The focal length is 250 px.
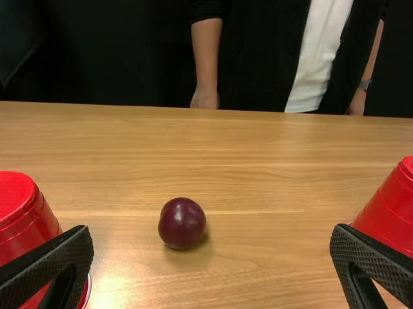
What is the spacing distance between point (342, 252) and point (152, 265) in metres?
0.215

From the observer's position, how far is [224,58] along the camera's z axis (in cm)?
62.5

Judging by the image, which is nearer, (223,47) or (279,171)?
(279,171)

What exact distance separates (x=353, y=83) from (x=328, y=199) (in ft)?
1.521

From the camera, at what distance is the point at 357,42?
2.058 ft

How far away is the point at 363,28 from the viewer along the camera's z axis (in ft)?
2.012

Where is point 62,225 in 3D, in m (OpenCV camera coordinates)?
(-0.164, 0.081, 0.279)

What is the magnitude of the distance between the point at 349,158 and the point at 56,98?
2.282ft

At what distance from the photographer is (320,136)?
544 mm

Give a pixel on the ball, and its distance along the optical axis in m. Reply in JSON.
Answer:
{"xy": [182, 222], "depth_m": 0.250}

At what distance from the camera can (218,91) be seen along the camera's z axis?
0.672 meters

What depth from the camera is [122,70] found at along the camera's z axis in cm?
63.2

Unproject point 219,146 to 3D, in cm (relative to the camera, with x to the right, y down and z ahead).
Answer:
(2.0, -1.3, 46.7)

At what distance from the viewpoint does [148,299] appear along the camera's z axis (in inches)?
8.66

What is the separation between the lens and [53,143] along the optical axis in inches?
16.72

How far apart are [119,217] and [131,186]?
5.8 centimetres

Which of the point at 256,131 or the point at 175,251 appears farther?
the point at 256,131

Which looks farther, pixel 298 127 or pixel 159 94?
pixel 159 94
